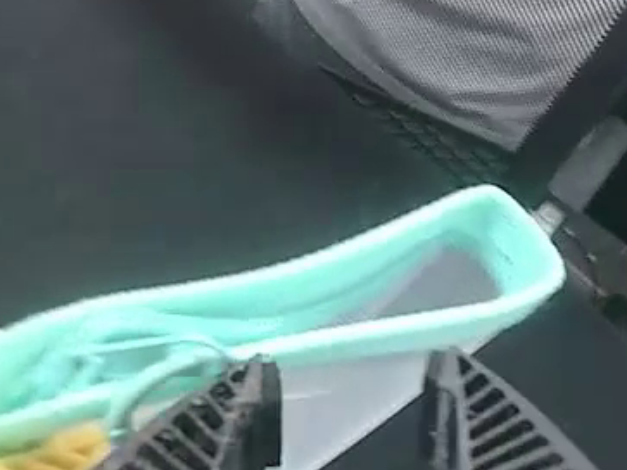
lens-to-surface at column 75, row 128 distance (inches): 18.1
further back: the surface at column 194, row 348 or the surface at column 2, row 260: surface at column 2, row 260
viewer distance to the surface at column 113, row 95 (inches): 19.2
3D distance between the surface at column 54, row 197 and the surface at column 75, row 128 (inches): 2.3
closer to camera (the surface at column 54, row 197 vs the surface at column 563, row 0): surface at column 54, row 197
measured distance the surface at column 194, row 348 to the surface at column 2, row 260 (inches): 10.8
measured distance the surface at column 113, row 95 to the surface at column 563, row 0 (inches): 14.0
